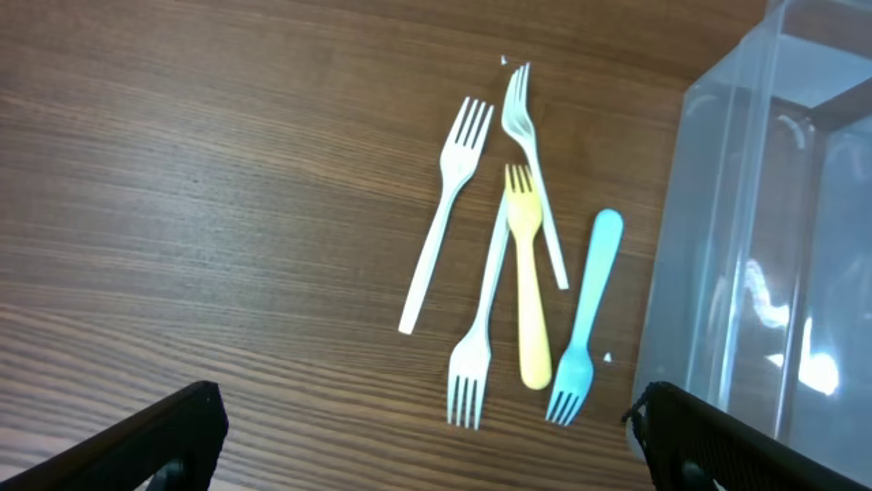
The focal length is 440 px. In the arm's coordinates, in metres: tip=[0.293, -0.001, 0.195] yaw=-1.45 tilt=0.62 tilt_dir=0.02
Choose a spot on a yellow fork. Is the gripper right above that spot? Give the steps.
Yellow fork: pixel (522, 197)
Where the gripper would land: (411, 343)
Offset right in the image ≈ 0.077 m
Offset up in the image ≈ 0.103 m
Image right, in the arm's axes = (cos(yaw), sin(yaw)) = (cos(-1.45), sin(-1.45)) = (0.121, -0.993)
Image up, in the arm's axes = (-sin(yaw), cos(yaw)) = (0.993, 0.121)
Move = offset right × image right + offset up × image up = 0.077 × (0.121, -0.993) + 0.103 × (0.993, 0.121) = (0.112, -0.064) m
New position = tip + move = (0.293, -0.001) + (0.112, -0.064) = (0.405, -0.065) m
Length of the move = √(0.112² + (-0.064)²) = 0.129 m
Lined up (within 0.02 m)? 0.129 ≥ 0.02, so no
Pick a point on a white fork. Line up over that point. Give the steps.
White fork: pixel (461, 150)
Where the gripper would land: (411, 343)
Offset right in the image ≈ 0.033 m
Offset up in the image ≈ 0.137 m
Image right, in the arm's axes = (cos(yaw), sin(yaw)) = (cos(-1.45), sin(-1.45)) = (0.121, -0.993)
Image up, in the arm's axes = (-sin(yaw), cos(yaw)) = (0.993, 0.121)
Move = offset right × image right + offset up × image up = 0.033 × (0.121, -0.993) + 0.137 × (0.993, 0.121) = (0.140, -0.016) m
New position = tip + move = (0.293, -0.001) + (0.140, -0.016) = (0.433, -0.017) m
Length of the move = √(0.140² + (-0.016)²) = 0.141 m
Lined up before the move (within 0.02 m)? 0.141 ≥ 0.02, so no
